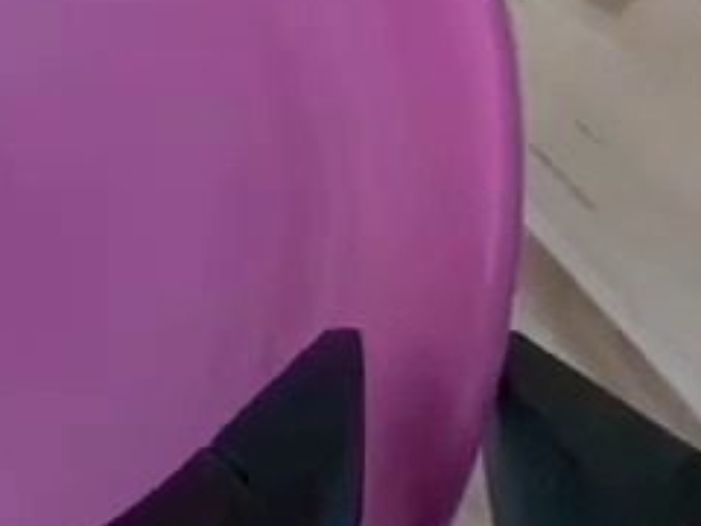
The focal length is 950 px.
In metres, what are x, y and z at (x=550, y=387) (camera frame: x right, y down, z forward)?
(0.019, 0.012, 0.091)

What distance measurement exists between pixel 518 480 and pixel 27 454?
0.273 feet

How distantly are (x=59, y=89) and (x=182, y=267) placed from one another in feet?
0.124

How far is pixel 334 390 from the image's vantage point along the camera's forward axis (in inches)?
3.45

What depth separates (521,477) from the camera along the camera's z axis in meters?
0.089

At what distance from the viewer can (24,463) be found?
0.142 meters

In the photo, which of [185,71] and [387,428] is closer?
[387,428]

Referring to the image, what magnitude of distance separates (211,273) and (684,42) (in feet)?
0.491

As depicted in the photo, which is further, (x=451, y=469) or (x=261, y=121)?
(x=261, y=121)

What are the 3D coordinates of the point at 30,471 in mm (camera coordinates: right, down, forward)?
(-47, 31, 141)

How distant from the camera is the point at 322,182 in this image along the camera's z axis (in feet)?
0.419

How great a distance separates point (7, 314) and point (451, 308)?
80 mm

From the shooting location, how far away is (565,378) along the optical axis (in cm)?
9.3

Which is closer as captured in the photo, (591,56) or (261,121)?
(261,121)

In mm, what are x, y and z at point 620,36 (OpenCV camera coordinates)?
(70, -59, 243)

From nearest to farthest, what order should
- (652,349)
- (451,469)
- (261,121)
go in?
(451,469), (261,121), (652,349)

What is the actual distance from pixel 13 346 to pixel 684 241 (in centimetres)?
16.0

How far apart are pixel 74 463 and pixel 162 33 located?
6.5 cm

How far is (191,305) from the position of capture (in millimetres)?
138

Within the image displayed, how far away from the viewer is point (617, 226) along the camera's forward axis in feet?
0.801

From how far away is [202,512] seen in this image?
0.065 metres

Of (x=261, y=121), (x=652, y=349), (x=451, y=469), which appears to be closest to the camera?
(x=451, y=469)

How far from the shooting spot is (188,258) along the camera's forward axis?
139 millimetres
